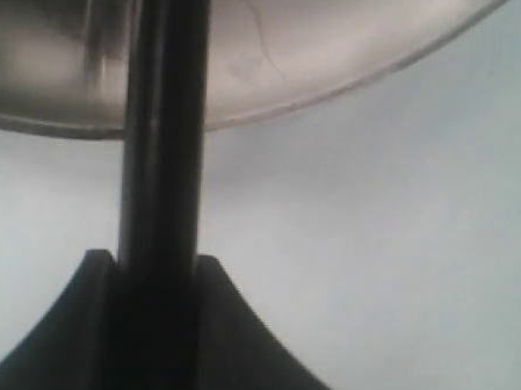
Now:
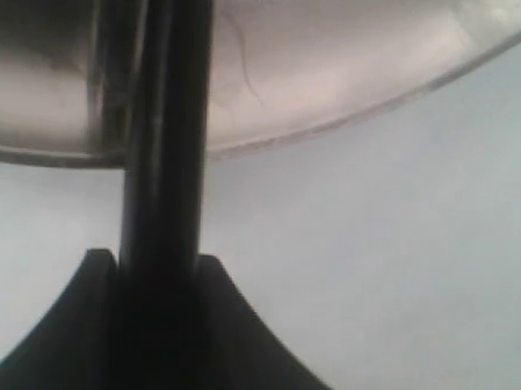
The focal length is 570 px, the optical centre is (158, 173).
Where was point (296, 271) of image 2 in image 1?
[294, 324]
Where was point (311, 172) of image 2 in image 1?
[297, 233]
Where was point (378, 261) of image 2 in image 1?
[369, 312]
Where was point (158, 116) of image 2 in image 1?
moved
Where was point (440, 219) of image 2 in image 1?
[420, 271]
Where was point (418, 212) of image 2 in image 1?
[398, 265]
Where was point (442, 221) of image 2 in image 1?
[422, 272]
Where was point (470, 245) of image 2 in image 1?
[452, 294]
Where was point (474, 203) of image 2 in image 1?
[448, 255]
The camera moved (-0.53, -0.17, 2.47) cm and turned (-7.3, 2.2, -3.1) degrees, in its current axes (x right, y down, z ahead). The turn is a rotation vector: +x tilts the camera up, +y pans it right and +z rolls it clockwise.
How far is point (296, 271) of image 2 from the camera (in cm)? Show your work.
Same point in image 1: (294, 324)
Lens distortion: small
Corrected for the turn = (294, 324) rotated by (7.3, -2.2, 3.1) degrees = (262, 254)
Parallax in x = 262 - 296 = -34 px
Pixels from centre = 262 - 158 = 104 px
Depth = (focal length * move right - pixels from centre * move ahead) / parallax = (570 * (-0.53) - 104 * 2.47) / (-34) = (-302.1 - 256.88) / (-34) = -558.98 / (-34) = 16.4 cm
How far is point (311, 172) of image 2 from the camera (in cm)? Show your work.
Same point in image 1: (297, 233)
Lens distortion: small
Corrected for the turn = (297, 233) rotated by (7.3, -2.2, 3.1) degrees = (272, 167)
Parallax in x = 272 - 311 = -39 px
Pixels from centre = 272 - 158 = 114 px
Depth = (focal length * move right - pixels from centre * move ahead) / parallax = (570 * (-0.53) - 114 * 2.47) / (-39) = (-302.1 - 281.58) / (-39) = -583.68 / (-39) = 15.0 cm
